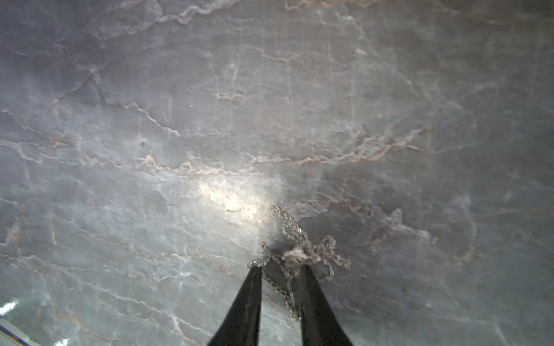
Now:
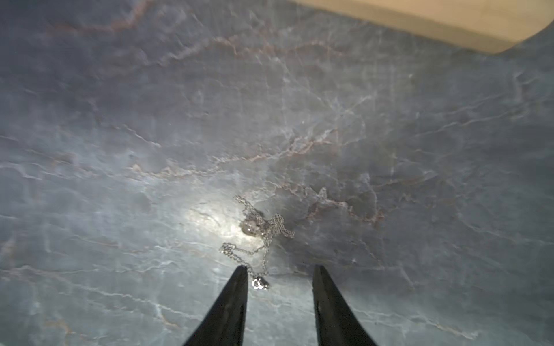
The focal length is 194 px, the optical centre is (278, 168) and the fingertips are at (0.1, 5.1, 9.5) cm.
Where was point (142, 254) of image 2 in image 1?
[157, 261]
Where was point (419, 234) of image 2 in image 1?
[533, 285]
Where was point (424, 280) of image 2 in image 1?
[525, 343]
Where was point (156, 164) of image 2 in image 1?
[174, 157]
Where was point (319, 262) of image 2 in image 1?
[379, 301]
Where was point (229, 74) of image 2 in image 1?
[276, 38]
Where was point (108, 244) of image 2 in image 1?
[119, 244]
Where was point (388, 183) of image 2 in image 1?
[499, 213]
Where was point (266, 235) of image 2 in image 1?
[311, 259]
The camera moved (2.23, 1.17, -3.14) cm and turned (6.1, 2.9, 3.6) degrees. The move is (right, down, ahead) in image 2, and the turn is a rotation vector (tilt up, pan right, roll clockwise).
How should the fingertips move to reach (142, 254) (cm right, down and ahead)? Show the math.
In image 1: (157, 261)
Lens distortion: small
With the camera's turn undone = (157, 261) rotated by (-6.1, -2.9, -3.6) degrees = (142, 300)
Shift in y = 300 - 254 = 46 px
Pixels from centre = 300 - 168 = 132 px
Depth = (focal length * move down - pixels from centre * move ahead) / shift = (194 * 1.17 - 132 * (-3.14)) / 46 = (226.98 - (-414.48)) / 46 = 641.46 / 46 = 13.9 cm
Right of the camera: about -9.7 cm
Down from the camera: about 5.8 cm
From the fingertips = (right, down, depth) - fingertips = (-9.7, 5.8, 13.9) - (0.1, 5.1, 9.5) = (-9.8, 0.7, 4.4) cm
Between the fingers? no
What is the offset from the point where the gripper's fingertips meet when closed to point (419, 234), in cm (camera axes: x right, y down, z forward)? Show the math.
In image 1: (533, 285)
Lens distortion: small
With the camera's turn undone = (533, 285) rotated by (-6.1, -2.9, -3.6) degrees = (530, 290)
Shift in x = 530 - 419 = 111 px
Pixels from centre = 530 - 278 = 252 px
Depth = (focal length * move right - pixels from centre * move ahead) / shift = (194 * 2.23 - 252 * (-3.14)) / 111 = (432.62 - (-791.28)) / 111 = 1223.9 / 111 = 11.0 cm
Right of the camera: about 8.0 cm
Down from the camera: about 3.5 cm
From the fingertips = (right, down, depth) - fingertips = (8.0, 3.5, 11.0) - (0.1, 5.1, 9.5) = (7.9, -1.6, 1.5) cm
Between the fingers? no
